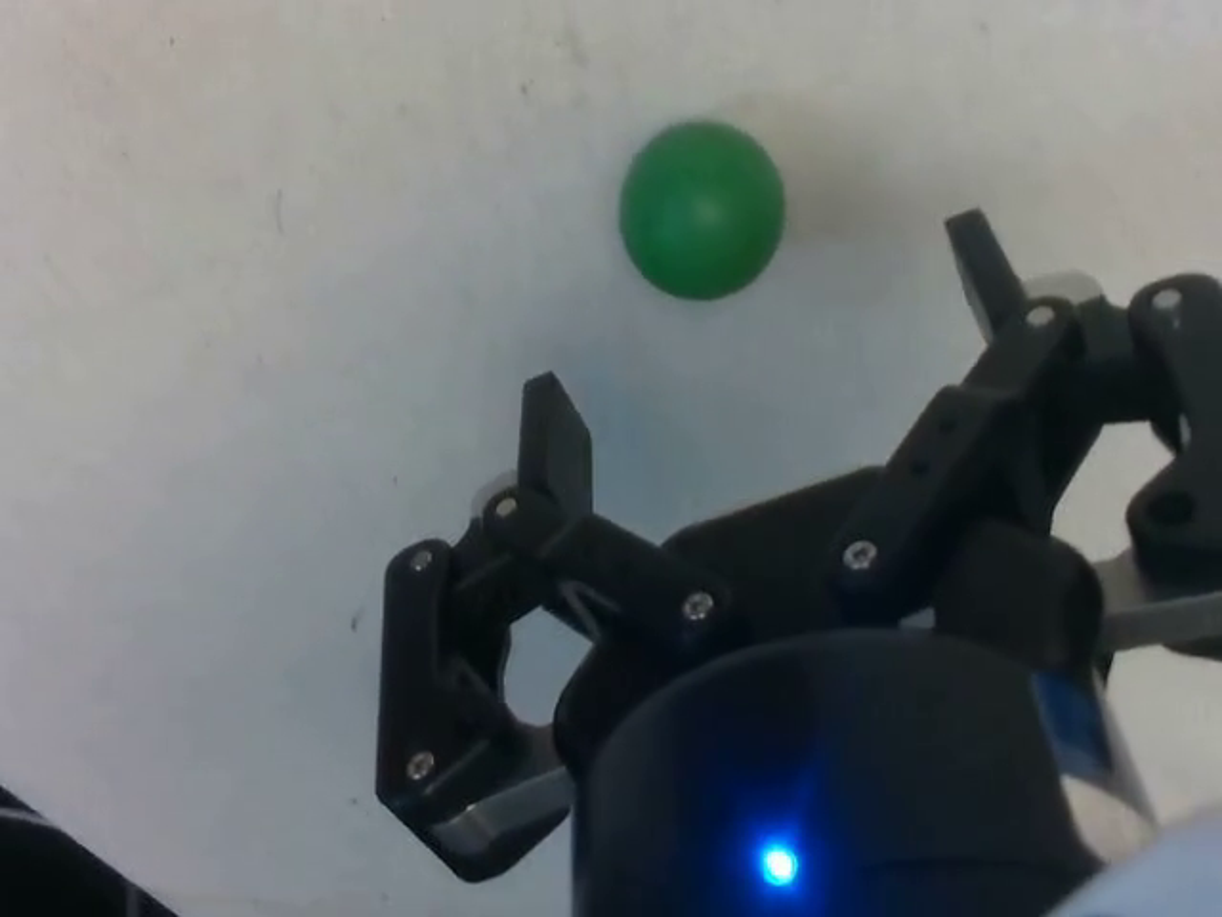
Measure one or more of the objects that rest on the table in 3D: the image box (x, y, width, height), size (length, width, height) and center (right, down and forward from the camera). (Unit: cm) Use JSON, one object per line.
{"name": "green ball", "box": [619, 122, 166, 178], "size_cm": [3.9, 3.6, 4.1], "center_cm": [2.3, -6.8, 29.8]}

